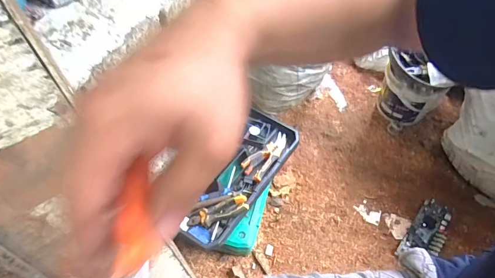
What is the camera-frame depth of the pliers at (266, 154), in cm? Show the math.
Edges: (285, 135), (245, 175)
True size across the view ≈ 16.5 cm
Size in pixels = √((285 - 245)² + (175 - 135)²) = 57 px
Focal length ≈ 340 px
Depth = focal length × true size / size in pixels = 340 × 16.5 / 57 = 98.4 cm
